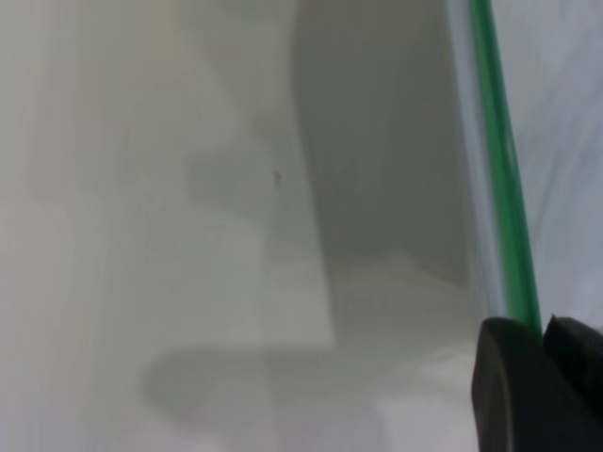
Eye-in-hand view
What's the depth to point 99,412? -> around 9.1in
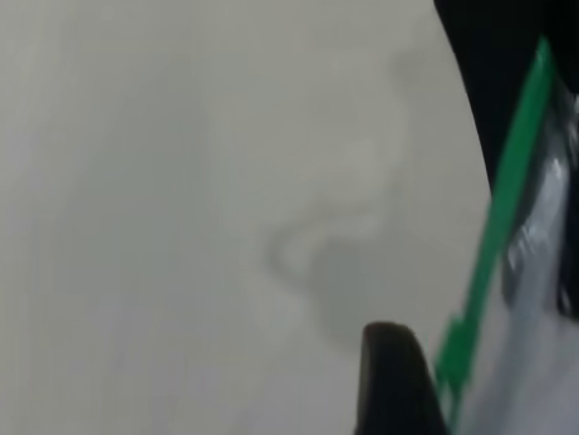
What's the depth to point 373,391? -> around 4.0in
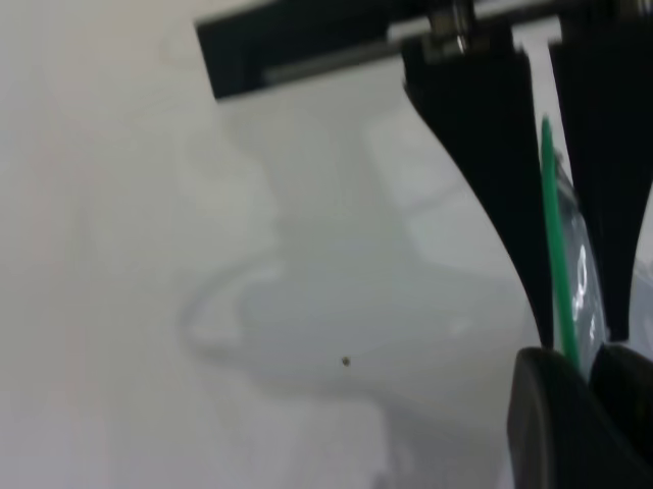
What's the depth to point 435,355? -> around 11.8in
